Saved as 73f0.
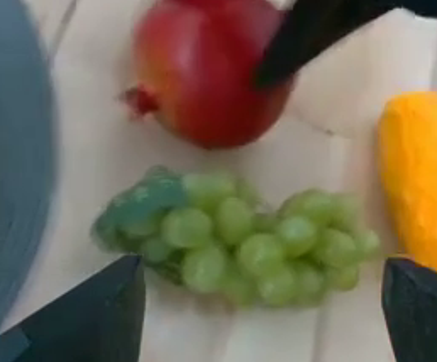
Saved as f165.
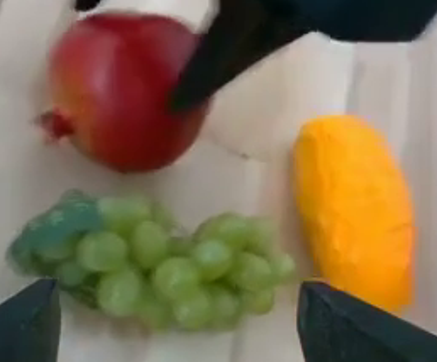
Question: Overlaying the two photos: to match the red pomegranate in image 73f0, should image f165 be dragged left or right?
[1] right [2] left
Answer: [1] right

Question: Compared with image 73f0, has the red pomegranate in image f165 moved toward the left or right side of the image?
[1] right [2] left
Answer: [2] left

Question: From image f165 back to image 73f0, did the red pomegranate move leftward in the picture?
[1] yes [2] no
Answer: [2] no

